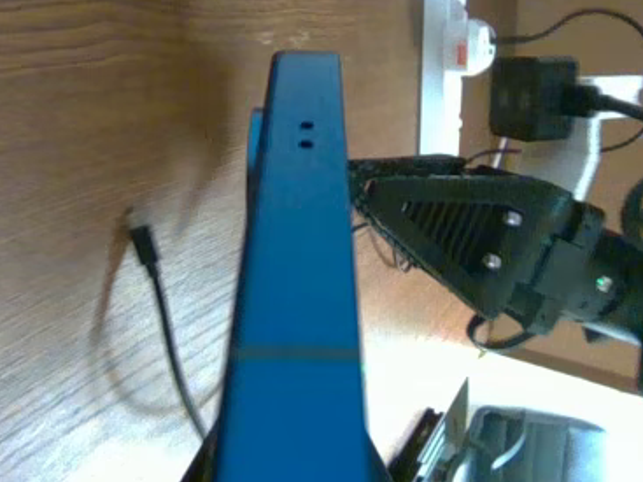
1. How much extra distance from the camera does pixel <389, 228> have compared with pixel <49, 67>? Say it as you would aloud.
four centimetres
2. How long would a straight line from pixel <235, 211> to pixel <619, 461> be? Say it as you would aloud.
two hundred fifty centimetres
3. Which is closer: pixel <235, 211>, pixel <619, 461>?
pixel <235, 211>
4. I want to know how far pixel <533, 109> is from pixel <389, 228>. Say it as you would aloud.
eleven centimetres
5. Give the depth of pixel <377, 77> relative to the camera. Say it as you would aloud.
forty-seven centimetres
